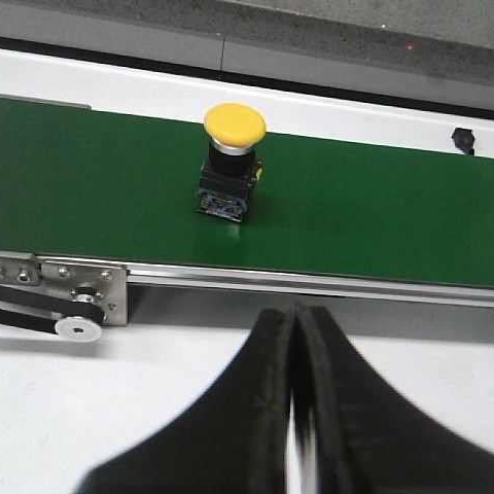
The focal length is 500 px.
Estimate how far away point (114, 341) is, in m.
0.352
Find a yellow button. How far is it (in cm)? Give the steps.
Position in the image: (234, 124)
Opposite edges: (206, 115), (263, 134)
Apparent size = √((263 - 206)² + (134 - 115)²) = 60 px
Physical size ≈ 3.5 cm
Distance from the camera = focal length · physical size / apparent size = 500 · 3.5 / 60 = 29.2 cm
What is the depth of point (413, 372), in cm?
38.1
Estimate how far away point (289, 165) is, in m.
0.407
